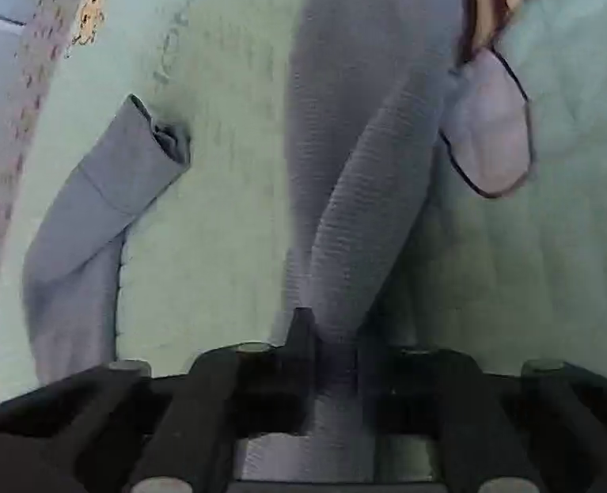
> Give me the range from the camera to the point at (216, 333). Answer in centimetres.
Looks like 23.9 centimetres.
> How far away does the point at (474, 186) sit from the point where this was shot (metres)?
About 0.145 metres from the camera.
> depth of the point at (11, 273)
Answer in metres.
Looks like 0.657 metres.
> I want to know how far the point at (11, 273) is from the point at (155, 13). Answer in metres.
Straight line: 0.420 metres.
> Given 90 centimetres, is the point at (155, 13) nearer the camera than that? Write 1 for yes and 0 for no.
1
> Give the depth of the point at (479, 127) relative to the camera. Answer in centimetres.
Somewhere near 14.8 centimetres.
